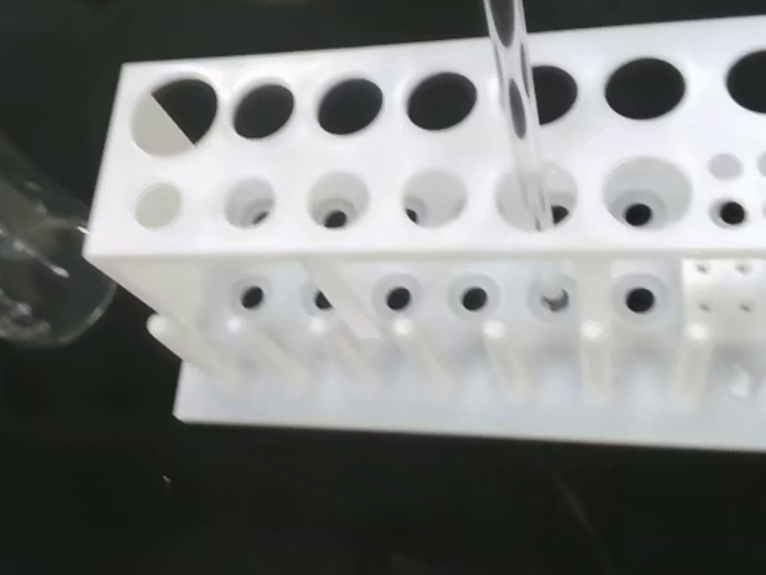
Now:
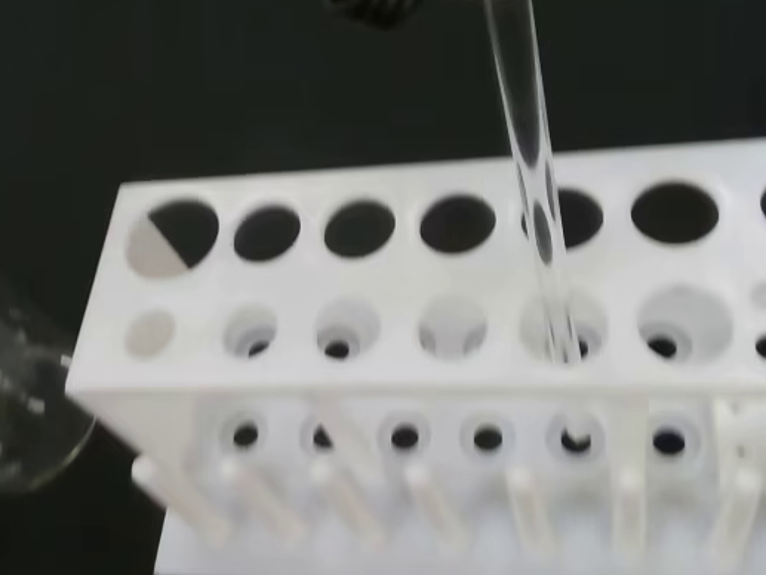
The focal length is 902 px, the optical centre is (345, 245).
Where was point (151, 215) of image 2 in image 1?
[154, 93]
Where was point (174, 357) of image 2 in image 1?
[181, 228]
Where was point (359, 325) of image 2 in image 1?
[352, 196]
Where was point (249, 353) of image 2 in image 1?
[253, 222]
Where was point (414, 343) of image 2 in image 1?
[400, 213]
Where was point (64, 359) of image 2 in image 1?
[80, 229]
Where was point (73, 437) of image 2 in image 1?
[94, 300]
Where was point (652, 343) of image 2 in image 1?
[628, 209]
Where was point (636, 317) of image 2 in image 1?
[603, 187]
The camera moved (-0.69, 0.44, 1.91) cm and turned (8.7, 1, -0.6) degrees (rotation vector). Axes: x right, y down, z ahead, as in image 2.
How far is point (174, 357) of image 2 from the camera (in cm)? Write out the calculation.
Same point in image 1: (181, 228)
Lens distortion: small
With the camera's turn undone = (181, 228) rotated by (-8.7, -1, 0.6) degrees = (163, 364)
Parallax in x = 163 − 174 = -11 px
Pixels from centre = 163 − 345 = -182 px
Depth = (focal length × move right − pixels from centre × move ahead) / parallax = (902 × (-0.69) − (-182) × 1.91) / (-11) = (-622.38 − (-347.62)) / (-11) = -274.76 / (-11) = 25.0 cm
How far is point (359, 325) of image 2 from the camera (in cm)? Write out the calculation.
Same point in image 1: (352, 196)
Lens distortion: small
With the camera's turn undone = (352, 196) rotated by (-8.7, -1, 0.6) degrees = (336, 333)
Parallax in x = 336 − 359 = -23 px
Pixels from centre = 336 − 345 = -9 px
Depth = (focal length × move right − pixels from centre × move ahead) / parallax = (902 × (-0.69) − (-9) × 1.91) / (-23) = (-622.38 − (-17.19)) / (-23) = -605.19 / (-23) = 26.3 cm
